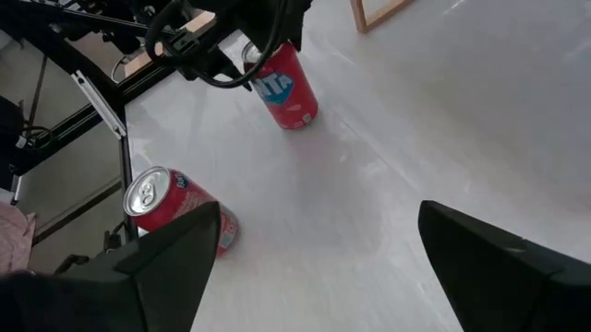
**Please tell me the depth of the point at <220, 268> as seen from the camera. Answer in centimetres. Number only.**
35.9

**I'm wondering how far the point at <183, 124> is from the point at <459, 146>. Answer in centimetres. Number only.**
44.4

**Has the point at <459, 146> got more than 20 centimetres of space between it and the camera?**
Yes

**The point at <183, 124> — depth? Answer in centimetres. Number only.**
54.8

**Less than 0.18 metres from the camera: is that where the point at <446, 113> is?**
No

